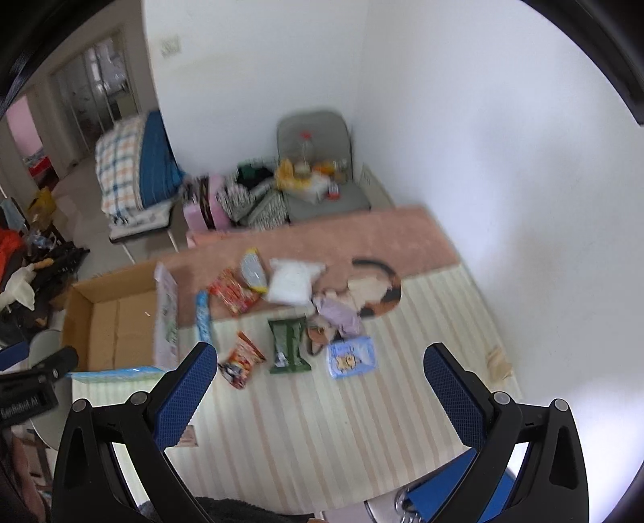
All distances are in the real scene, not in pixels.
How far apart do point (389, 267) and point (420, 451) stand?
18.32 inches

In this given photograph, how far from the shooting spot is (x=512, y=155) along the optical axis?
0.382 metres

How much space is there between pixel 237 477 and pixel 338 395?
28.1cm

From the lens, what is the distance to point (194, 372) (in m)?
0.089

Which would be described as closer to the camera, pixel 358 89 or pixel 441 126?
pixel 441 126

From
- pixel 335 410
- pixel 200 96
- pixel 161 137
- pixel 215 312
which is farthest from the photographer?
pixel 161 137

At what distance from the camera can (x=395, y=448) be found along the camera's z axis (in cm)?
40.3

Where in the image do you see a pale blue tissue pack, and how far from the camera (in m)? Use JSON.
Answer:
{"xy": [352, 356], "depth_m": 0.482}

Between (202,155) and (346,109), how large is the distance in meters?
0.806

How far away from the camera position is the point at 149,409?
0.060 metres

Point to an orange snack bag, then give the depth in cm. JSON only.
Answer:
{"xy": [242, 358], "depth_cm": 46.1}

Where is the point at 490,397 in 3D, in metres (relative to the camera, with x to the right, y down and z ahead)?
(0.063, 0.045, 0.066)

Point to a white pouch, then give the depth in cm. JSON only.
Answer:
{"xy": [292, 282], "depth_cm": 54.2}

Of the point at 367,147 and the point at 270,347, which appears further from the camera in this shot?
the point at 367,147

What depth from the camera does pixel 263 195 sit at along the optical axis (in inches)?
47.36

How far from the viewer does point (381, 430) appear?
16.76 inches

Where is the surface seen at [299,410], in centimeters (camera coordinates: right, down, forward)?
(-3.8, 27.6, 44.5)

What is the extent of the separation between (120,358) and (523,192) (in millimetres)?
1031

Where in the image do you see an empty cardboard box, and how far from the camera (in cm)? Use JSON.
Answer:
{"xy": [113, 322], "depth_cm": 49.6}

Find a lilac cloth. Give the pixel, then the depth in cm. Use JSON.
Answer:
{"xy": [338, 316], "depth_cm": 52.2}

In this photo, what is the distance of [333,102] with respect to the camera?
105.3 centimetres

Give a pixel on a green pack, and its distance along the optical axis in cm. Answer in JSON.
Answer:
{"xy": [288, 344], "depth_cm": 47.8}

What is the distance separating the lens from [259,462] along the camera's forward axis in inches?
14.92
